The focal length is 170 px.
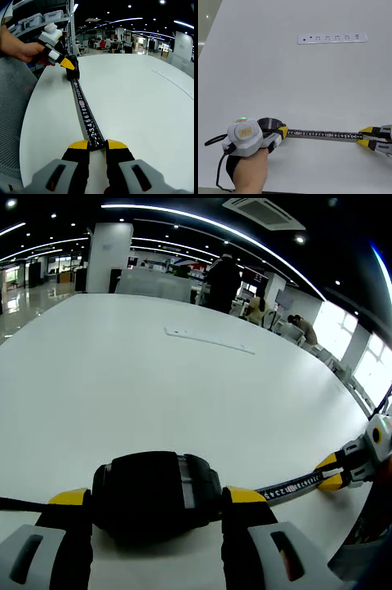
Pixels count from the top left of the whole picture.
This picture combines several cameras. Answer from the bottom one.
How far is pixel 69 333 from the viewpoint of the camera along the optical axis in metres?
0.310

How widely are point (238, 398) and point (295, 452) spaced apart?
0.444 ft

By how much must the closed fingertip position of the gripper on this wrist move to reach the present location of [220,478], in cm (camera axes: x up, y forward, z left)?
(-2.5, 6.1, -4.7)

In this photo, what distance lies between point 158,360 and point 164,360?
13mm

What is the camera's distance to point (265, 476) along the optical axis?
189 millimetres

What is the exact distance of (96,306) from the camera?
19.28 inches

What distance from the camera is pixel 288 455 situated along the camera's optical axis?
228 mm

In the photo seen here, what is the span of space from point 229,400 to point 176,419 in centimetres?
10.6

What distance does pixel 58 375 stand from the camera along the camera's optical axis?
0.205 m

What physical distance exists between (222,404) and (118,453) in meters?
0.168

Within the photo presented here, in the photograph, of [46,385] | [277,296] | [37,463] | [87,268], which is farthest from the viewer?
[277,296]

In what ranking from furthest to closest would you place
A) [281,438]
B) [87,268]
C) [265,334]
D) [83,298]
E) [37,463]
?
1. [87,268]
2. [265,334]
3. [83,298]
4. [281,438]
5. [37,463]

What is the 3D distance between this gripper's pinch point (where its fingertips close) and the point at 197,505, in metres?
0.047

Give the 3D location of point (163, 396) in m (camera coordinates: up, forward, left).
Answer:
(-0.003, 0.240, 0.046)

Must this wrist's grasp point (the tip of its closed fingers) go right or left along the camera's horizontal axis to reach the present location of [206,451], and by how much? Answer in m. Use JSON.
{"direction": "right", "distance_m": 0.031}

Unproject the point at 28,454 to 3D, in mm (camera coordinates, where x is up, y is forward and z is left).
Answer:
(-63, 109, 172)

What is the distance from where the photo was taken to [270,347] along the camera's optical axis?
62.9 cm

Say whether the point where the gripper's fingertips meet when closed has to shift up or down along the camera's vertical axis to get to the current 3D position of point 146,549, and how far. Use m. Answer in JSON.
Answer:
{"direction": "down", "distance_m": 0.064}

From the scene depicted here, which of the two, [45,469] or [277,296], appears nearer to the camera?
[45,469]

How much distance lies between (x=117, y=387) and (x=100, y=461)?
0.115 m

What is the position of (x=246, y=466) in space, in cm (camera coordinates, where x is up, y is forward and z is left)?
(-8.7, 19.3, -6.4)

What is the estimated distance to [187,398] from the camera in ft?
0.826

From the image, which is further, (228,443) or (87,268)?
(87,268)

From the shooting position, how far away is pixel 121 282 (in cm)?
91.1

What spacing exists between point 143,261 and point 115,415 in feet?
17.441

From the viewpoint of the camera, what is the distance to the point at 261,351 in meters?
0.547

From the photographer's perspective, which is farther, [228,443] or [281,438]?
[281,438]
